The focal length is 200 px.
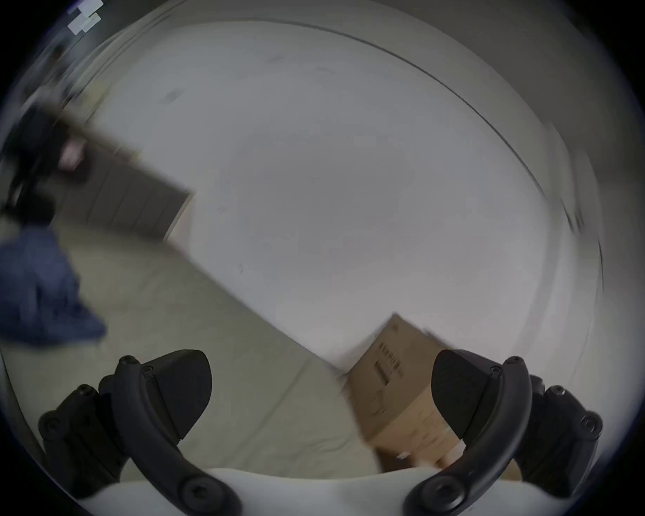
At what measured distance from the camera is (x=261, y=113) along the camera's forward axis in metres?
1.177

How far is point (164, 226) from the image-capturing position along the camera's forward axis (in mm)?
1001

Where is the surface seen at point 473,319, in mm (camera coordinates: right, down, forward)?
(1134, 460, 1161)

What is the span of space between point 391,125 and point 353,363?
5.573 ft

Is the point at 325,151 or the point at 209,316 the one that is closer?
the point at 209,316

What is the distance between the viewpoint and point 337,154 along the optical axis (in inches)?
46.70

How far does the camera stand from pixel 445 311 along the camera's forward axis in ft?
3.814

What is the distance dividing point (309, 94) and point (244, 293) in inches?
60.40

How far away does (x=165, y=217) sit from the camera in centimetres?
96.8

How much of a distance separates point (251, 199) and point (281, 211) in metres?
0.207

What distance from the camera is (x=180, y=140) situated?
1127mm

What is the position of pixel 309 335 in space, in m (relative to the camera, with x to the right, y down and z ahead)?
(-0.078, 0.460, 1.127)

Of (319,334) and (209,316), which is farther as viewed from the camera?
(319,334)

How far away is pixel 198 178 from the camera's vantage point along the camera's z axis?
1.131m

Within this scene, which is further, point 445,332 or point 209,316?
point 445,332

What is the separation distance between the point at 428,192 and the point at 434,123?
27.92 inches

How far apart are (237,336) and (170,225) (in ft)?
2.949

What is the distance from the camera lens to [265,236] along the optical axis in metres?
1.143

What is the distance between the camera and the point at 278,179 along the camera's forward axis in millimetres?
1161

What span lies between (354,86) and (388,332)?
188.5cm

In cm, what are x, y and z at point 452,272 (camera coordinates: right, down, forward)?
(88.9, 9.8, 117.7)
